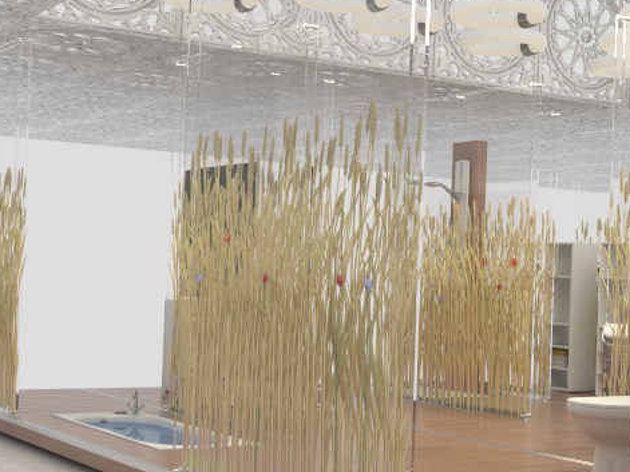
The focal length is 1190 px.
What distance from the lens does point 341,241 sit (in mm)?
4792

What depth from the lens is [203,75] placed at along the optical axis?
19.1 feet

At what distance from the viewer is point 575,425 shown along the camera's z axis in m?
8.93

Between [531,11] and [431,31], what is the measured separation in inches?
38.2

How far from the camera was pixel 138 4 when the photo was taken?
886 cm

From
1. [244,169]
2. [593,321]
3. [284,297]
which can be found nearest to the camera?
[284,297]

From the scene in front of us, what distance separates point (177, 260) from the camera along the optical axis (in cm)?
868

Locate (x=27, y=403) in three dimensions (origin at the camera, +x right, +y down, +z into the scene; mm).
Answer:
(-2186, 1271, 8874)

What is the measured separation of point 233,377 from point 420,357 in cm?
497

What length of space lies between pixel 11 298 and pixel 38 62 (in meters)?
2.85

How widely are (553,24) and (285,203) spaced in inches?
267

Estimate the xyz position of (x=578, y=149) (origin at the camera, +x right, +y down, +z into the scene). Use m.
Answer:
(2.67, -0.88, 12.27)

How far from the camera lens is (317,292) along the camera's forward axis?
4.92m

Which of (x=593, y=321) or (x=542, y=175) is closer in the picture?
(x=542, y=175)

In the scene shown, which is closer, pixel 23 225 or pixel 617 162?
pixel 617 162

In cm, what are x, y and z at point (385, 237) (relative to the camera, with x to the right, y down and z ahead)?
(27, 1, 455)

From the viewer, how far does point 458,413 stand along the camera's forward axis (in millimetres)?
9415

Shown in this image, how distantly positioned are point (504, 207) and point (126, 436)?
3635 mm

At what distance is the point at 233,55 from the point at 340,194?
3.76 feet

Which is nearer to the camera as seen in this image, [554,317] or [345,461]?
[345,461]

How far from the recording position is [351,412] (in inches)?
184

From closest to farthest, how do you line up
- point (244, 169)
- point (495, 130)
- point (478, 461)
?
point (244, 169) → point (478, 461) → point (495, 130)

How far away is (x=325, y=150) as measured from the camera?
16.1 feet
